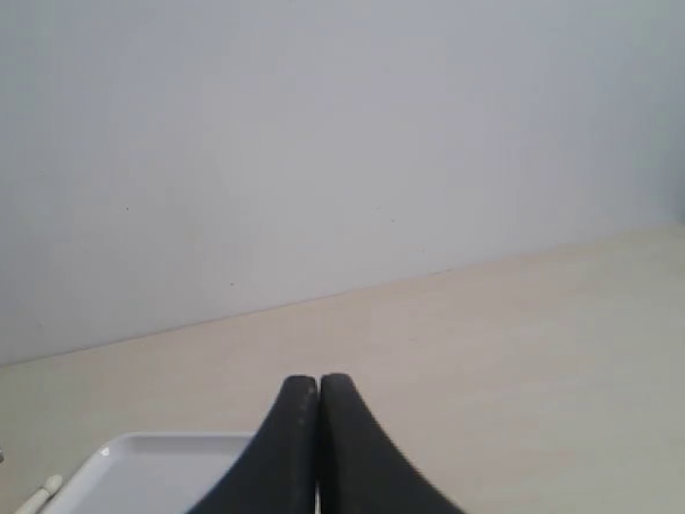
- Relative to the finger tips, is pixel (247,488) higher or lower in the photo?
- lower
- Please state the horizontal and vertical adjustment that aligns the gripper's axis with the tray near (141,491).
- 13.0 centimetres left / 24.9 centimetres down
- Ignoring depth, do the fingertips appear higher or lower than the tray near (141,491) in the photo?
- higher
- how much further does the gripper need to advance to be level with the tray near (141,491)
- 25.5 centimetres
